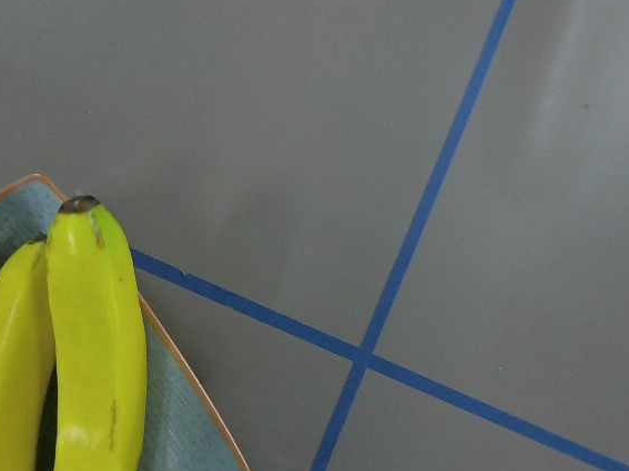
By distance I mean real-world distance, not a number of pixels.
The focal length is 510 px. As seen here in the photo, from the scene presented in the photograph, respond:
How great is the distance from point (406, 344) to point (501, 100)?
19.9cm

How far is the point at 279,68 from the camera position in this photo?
36.9 centimetres

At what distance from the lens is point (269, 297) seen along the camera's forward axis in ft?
1.143

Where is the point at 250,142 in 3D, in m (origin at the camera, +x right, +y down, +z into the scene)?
(-0.045, -0.065, 0.359)

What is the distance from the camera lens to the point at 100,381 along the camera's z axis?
250 millimetres

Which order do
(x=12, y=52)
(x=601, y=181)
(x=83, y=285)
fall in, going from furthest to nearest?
(x=601, y=181) → (x=12, y=52) → (x=83, y=285)

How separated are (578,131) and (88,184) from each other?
1.196 feet

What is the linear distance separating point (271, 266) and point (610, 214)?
26.6cm

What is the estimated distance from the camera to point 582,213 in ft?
1.305

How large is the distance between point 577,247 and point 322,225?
19.7cm

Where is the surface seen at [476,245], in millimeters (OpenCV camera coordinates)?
(118, 7, 379)

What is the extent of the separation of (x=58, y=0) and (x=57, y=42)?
0.030 meters

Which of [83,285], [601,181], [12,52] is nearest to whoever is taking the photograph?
[83,285]

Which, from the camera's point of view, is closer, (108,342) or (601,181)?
(108,342)

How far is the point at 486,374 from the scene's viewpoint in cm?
36.9

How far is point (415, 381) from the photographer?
359 millimetres

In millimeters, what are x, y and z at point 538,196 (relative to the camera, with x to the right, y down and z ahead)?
(169, -29, 393)

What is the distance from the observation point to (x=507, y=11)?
40.7 centimetres

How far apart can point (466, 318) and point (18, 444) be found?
0.939 ft

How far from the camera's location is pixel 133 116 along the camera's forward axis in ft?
1.138

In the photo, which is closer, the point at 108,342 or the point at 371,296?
the point at 108,342

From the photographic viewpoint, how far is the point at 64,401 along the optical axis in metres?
0.251
